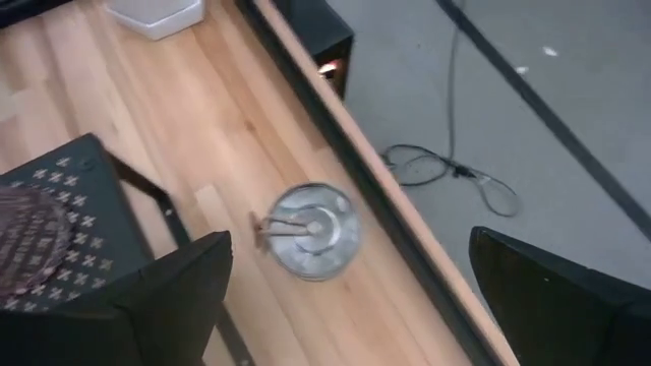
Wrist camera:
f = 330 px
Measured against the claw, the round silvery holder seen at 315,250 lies left.
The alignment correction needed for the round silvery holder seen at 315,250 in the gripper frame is 0.015 meters to the left and 0.087 meters down.
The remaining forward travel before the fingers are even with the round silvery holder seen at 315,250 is 0.135 meters.
